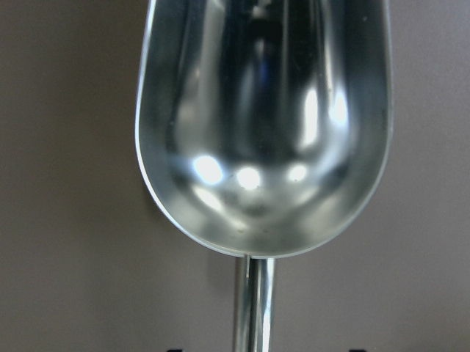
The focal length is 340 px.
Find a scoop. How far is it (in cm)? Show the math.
Position in the image: (263, 121)
Endpoints: (143, 176), (380, 176)
Size in pixels = 380 - 143 = 237 px
Actual size ≈ 9.9 cm
Depth = focal length × actual size / size in pixels = 340 × 9.9 / 237 = 14.2 cm
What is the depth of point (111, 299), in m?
0.198
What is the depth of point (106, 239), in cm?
18.3
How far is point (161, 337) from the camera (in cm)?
21.2
